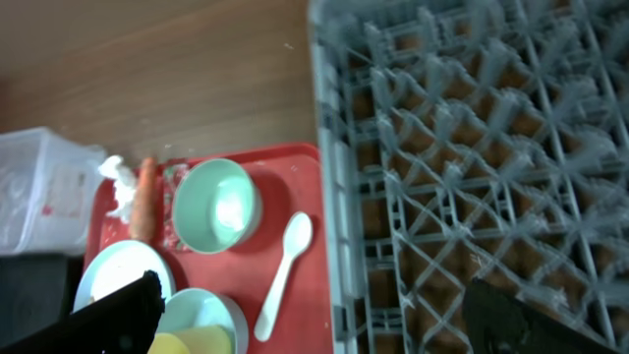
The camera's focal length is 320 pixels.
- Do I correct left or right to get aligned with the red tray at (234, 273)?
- Left
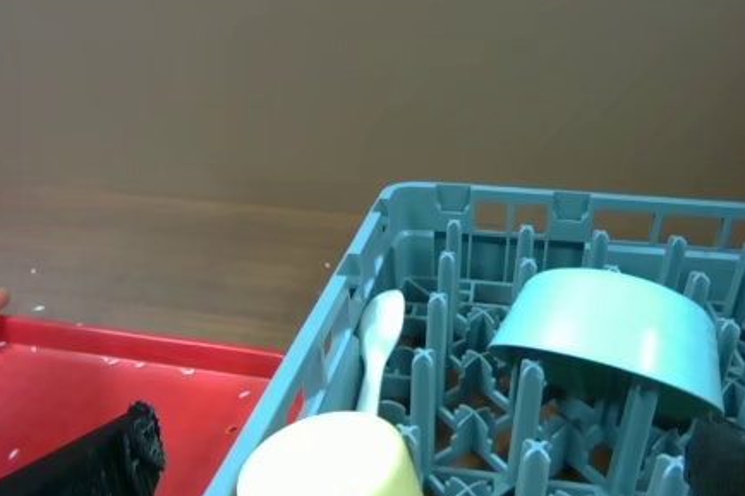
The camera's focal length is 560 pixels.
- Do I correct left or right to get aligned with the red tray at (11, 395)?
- Left
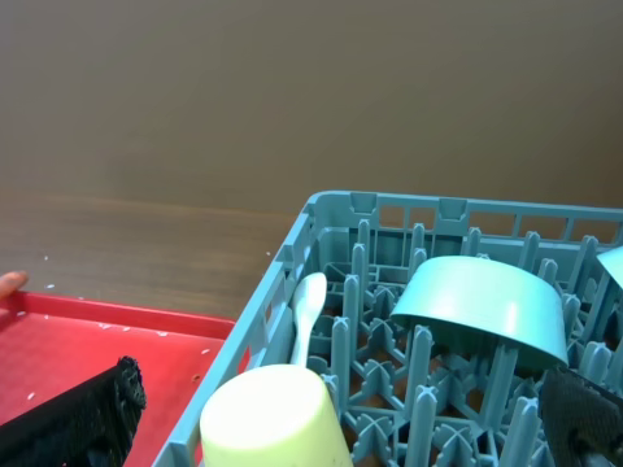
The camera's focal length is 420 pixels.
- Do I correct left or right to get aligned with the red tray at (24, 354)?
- Left
